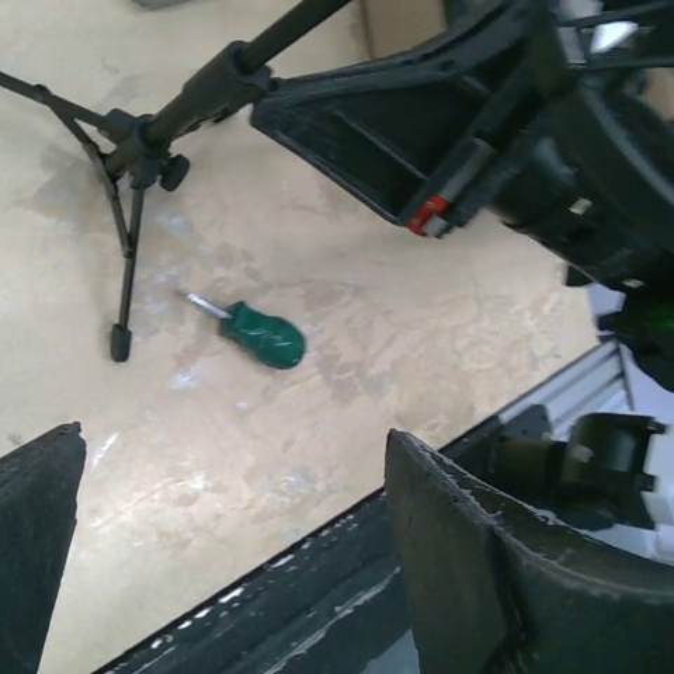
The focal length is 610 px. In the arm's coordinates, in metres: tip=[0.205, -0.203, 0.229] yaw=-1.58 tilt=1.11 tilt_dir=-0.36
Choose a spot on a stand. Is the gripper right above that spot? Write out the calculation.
Stand: at (226, 84)
Where the gripper would land: (15, 438)
Gap right in the picture ≈ 0.040 m
Gap up in the picture ≈ 0.146 m
Picture right, in the arm's axes = (cos(yaw), sin(yaw)) = (cos(-1.58), sin(-1.58)) = (-0.009, -1.000)
Picture up, in the arm's axes = (-sin(yaw), cos(yaw)) = (1.000, -0.009)
Move = gap right × picture right + gap up × picture up = 0.040 × (-0.009, -1.000) + 0.146 × (1.000, -0.009) = (0.146, -0.041) m
New position = tip + move = (0.205, -0.203) + (0.146, -0.041) = (0.351, -0.244) m
Length of the move = √(0.146² + (-0.041)²) = 0.152 m
Lined up (within 0.02 m)? 0.152 ≥ 0.02, so no
